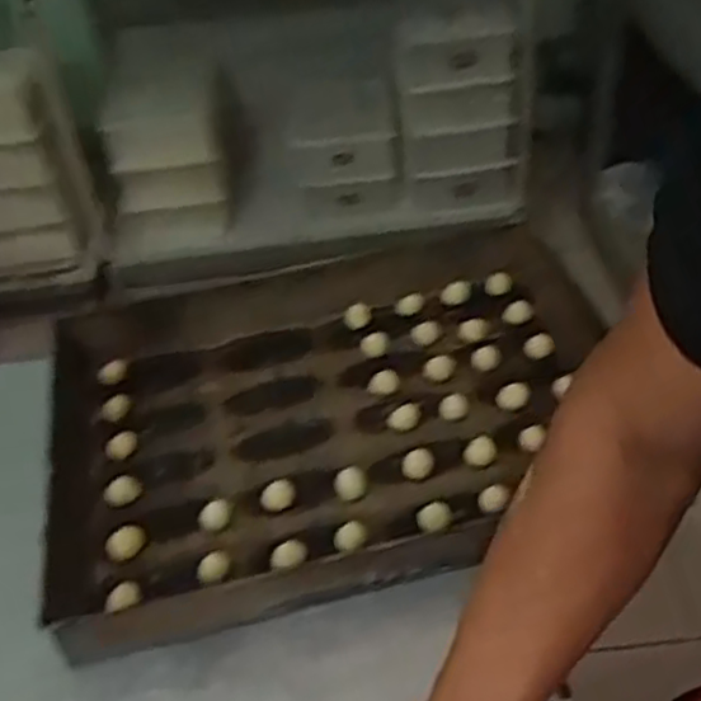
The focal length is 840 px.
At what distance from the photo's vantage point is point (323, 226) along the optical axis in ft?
7.410

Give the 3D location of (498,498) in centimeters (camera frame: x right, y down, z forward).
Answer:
(11.9, 11.9, 67.7)

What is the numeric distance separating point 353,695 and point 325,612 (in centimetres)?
7.4

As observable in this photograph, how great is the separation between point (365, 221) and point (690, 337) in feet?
6.304

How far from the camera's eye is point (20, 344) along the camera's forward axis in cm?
235.6

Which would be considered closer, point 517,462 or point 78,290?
point 517,462

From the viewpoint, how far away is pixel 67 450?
29.17 inches

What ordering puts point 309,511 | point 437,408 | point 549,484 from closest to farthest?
point 549,484, point 309,511, point 437,408

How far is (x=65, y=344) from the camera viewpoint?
2.657 ft

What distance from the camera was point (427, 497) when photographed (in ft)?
2.316

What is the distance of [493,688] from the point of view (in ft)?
1.532

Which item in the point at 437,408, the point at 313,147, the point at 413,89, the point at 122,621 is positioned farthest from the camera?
the point at 313,147

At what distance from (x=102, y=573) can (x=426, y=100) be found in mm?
1662

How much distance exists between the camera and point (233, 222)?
7.736 feet

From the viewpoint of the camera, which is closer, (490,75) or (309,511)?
(309,511)

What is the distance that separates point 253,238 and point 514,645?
198.3cm

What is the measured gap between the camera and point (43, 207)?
2.064 metres

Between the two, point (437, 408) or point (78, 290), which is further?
point (78, 290)

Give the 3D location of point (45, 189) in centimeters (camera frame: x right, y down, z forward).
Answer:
(-74.5, -39.2, 206.3)

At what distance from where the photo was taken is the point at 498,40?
7.410 ft

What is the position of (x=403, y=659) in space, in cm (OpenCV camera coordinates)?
(3.7, 21.8, 59.4)

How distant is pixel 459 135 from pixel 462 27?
321mm

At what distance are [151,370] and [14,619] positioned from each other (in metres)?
0.270
